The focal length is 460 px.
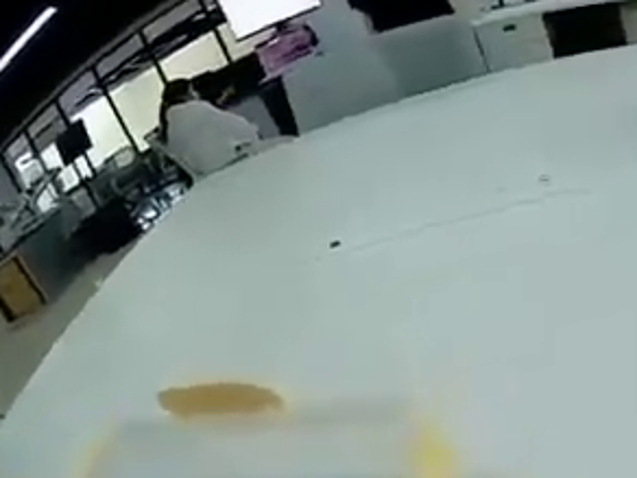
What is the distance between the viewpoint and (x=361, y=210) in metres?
0.51

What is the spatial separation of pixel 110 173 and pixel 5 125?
194.3 cm

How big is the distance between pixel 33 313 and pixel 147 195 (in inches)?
65.53

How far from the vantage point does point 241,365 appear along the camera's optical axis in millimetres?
344

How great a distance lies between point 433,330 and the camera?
0.924ft

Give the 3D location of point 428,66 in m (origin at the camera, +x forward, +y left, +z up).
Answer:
(0.919, -0.225, 0.377)

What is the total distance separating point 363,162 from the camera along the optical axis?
26.34 inches

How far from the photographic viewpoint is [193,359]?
388mm

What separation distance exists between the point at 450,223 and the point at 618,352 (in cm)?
21.3

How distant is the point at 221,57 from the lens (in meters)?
4.60

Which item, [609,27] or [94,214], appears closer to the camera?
[609,27]

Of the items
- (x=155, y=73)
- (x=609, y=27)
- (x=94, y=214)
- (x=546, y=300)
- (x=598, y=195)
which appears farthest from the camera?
(x=155, y=73)

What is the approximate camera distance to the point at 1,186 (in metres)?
4.88

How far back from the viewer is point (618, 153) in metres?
0.38

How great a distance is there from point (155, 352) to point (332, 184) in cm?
33.2

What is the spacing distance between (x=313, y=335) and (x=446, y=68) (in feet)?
2.54

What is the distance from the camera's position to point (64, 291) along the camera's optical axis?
12.866 feet

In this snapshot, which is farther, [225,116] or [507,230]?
[225,116]

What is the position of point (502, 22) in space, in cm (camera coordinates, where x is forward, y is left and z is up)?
(215.4, -94.8, 120.9)

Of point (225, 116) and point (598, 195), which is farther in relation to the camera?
point (225, 116)

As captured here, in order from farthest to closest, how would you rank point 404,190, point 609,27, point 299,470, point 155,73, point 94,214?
point 155,73
point 94,214
point 609,27
point 404,190
point 299,470

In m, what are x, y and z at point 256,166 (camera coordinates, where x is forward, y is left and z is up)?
(0.989, 0.136, 0.158)

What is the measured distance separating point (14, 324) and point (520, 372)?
513.5 centimetres
